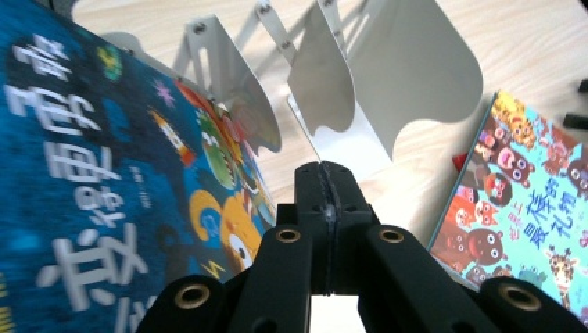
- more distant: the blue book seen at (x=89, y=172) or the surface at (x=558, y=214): the surface at (x=558, y=214)
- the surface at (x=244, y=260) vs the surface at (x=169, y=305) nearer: the surface at (x=169, y=305)
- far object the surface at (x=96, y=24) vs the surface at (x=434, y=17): the surface at (x=96, y=24)
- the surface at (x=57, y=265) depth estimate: 9.4 centimetres
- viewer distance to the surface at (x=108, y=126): 14.4 centimetres
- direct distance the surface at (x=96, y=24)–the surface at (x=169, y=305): 43.0 centimetres
